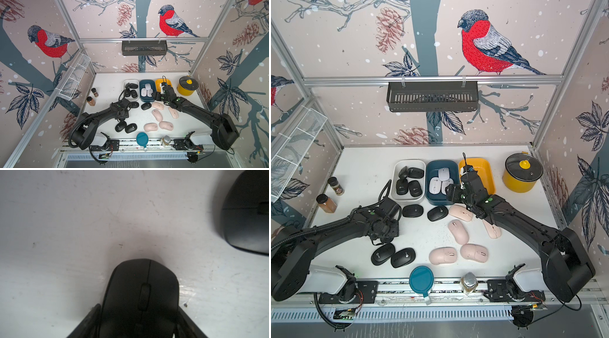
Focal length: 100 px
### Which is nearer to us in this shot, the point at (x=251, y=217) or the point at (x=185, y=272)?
The point at (x=251, y=217).

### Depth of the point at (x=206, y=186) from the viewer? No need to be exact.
7 centimeters.

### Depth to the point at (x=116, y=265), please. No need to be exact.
9 centimeters.

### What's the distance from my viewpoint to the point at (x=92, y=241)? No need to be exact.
8 centimeters.

